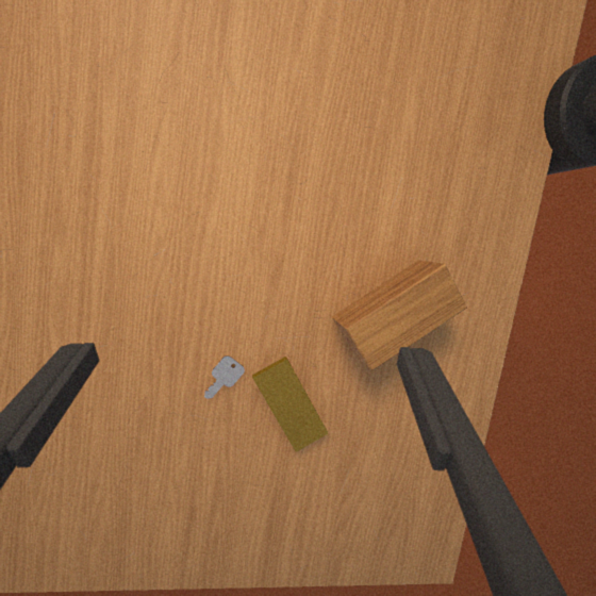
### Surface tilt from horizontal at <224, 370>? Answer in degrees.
roughly 0 deg

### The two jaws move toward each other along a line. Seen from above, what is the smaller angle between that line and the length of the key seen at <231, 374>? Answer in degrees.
roughly 50 deg

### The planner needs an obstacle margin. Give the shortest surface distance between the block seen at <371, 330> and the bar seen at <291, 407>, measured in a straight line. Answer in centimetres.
roughly 5.2 cm

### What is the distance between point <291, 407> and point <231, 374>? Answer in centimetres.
roughly 5.9 cm

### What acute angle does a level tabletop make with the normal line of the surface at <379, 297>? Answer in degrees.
roughly 0 deg

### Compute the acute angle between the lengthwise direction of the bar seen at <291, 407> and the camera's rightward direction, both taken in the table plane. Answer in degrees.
roughly 63 deg

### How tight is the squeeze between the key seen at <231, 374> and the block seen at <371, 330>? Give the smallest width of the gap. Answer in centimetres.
roughly 8.7 cm

